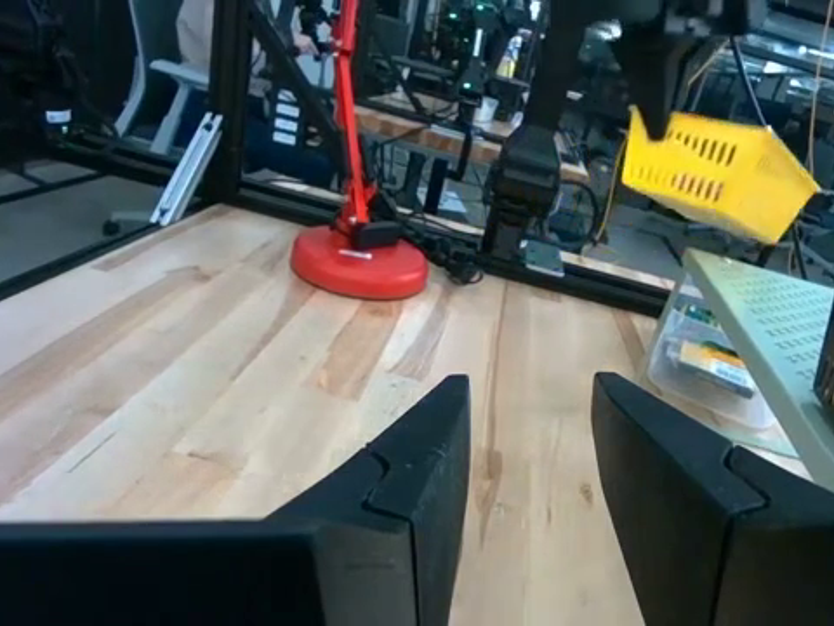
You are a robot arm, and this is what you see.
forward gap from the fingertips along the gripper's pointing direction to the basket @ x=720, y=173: 31.4cm
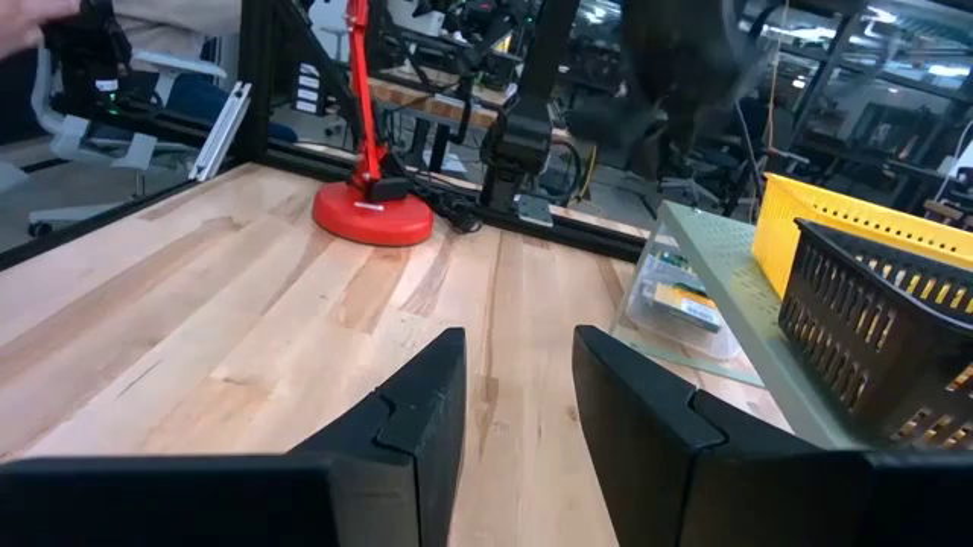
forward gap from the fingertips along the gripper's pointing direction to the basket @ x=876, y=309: 6.0cm
